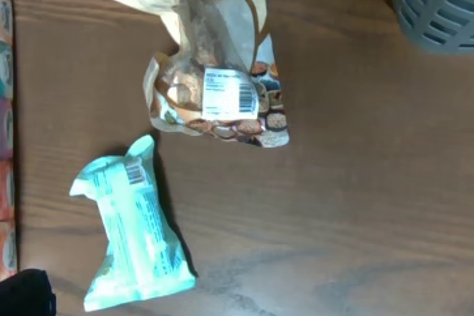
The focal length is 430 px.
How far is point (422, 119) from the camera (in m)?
0.35
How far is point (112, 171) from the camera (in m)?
0.33
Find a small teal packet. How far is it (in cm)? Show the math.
Pixel: (144, 273)
Edge pixels: (99, 158), (141, 299)
Size in the image = √((141 − 99)² + (299 − 158)²) = 147 px
Physical size ≈ 11.8 cm
Distance = focal length × physical size ÷ size in the image = 430 × 11.8 ÷ 147 = 34.5 cm
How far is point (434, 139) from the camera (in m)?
0.35
